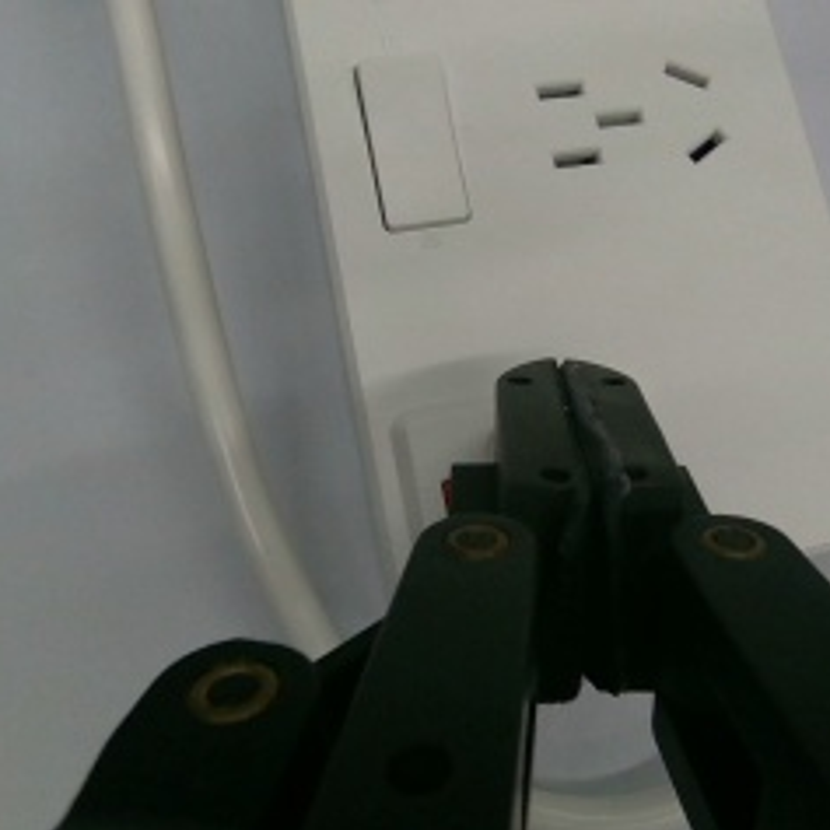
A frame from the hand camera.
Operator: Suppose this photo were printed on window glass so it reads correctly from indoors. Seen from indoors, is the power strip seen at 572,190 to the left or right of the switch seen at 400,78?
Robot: right
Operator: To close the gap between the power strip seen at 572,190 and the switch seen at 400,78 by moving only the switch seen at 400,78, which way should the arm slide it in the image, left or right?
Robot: right
